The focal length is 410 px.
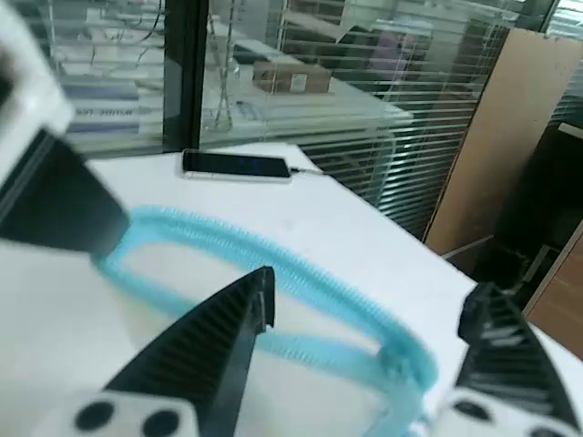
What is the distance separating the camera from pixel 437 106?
3.333 ft

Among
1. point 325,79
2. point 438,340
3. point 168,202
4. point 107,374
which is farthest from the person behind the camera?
point 325,79

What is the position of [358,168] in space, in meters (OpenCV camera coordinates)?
(0.140, -0.120, 0.986)

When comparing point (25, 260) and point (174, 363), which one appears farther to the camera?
point (25, 260)

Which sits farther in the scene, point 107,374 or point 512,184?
point 512,184

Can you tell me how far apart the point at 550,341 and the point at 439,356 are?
15.1 cm

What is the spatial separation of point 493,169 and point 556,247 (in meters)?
0.55

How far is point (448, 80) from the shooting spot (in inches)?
38.86

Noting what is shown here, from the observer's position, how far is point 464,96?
1050 mm

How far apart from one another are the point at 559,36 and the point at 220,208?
1063 mm

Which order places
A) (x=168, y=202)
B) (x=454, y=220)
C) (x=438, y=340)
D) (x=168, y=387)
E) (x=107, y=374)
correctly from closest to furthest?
(x=168, y=387) < (x=107, y=374) < (x=438, y=340) < (x=168, y=202) < (x=454, y=220)

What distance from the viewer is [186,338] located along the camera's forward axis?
96mm

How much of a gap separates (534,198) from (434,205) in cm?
58.8

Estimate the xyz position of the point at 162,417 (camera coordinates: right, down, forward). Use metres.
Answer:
(-0.024, 0.035, 0.073)

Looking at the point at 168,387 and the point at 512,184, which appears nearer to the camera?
the point at 168,387

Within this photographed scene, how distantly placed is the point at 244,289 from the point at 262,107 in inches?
26.73

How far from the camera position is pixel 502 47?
972 mm

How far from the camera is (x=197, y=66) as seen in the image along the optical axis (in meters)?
0.64

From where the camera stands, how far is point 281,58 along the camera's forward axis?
72.9 centimetres

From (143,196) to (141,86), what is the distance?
20.6 centimetres

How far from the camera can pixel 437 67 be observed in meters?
0.95

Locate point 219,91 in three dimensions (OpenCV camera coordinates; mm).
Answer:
(-136, -214, 691)

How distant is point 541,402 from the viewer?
3.12 inches
